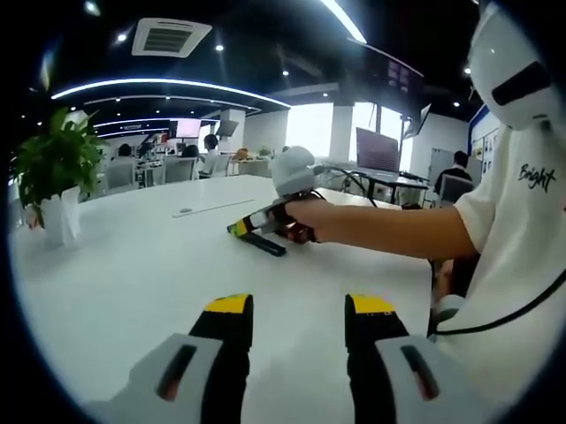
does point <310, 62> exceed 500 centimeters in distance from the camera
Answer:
No
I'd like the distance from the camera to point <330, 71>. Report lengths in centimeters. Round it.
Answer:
~297 centimeters
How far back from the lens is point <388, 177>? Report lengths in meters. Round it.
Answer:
~0.85 meters
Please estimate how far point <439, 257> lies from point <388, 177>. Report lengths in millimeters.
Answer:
~715 millimeters
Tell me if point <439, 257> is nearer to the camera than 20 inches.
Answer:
Yes
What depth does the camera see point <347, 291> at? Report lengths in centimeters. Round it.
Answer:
~23 centimeters
